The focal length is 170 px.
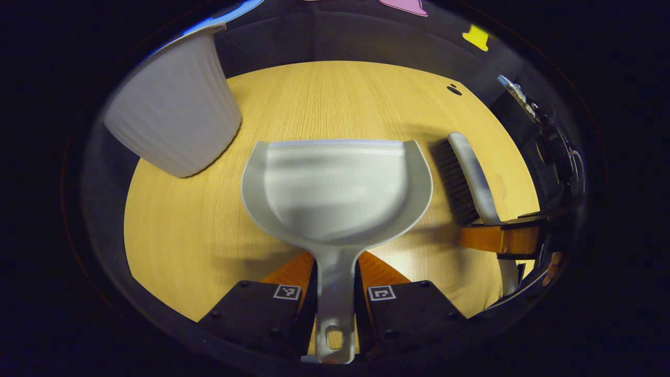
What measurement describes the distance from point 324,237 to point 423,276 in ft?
0.366

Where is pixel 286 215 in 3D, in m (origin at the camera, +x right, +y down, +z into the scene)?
(-0.043, 0.025, 0.146)

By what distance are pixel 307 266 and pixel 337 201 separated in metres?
0.070

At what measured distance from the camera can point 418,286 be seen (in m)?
0.067

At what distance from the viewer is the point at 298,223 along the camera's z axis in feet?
0.472

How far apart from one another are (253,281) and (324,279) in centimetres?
4.6

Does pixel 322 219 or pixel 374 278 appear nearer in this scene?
pixel 374 278

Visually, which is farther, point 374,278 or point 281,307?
point 374,278

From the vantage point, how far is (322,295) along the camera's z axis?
0.088m

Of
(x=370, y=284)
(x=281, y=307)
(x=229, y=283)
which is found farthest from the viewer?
(x=229, y=283)

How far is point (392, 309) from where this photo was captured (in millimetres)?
54

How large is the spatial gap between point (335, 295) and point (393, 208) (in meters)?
0.098

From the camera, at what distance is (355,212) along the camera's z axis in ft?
0.480

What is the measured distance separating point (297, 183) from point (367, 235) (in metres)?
0.083

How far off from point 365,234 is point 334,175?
6.7 cm

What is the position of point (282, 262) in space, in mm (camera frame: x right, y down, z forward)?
(-48, 74, 136)

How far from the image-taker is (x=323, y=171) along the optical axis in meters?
0.155

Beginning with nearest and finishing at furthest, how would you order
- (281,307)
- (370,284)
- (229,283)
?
(281,307), (370,284), (229,283)

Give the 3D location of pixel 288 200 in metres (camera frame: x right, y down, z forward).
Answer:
(-0.042, 0.010, 0.149)

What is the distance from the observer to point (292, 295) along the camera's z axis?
0.066m

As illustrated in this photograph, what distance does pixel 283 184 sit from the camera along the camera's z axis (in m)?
0.153

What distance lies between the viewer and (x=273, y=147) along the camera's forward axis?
0.520 feet
